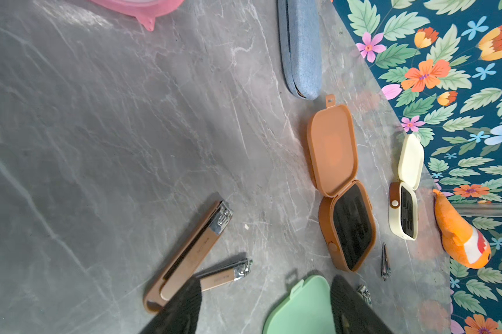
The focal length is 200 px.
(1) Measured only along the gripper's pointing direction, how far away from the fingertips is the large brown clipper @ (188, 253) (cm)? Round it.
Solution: 5
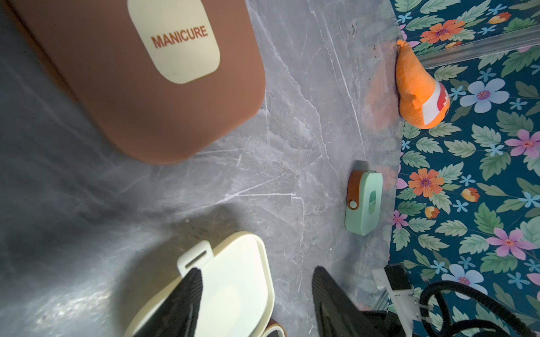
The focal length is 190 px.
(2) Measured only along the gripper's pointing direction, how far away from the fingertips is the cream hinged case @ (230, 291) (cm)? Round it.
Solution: 3
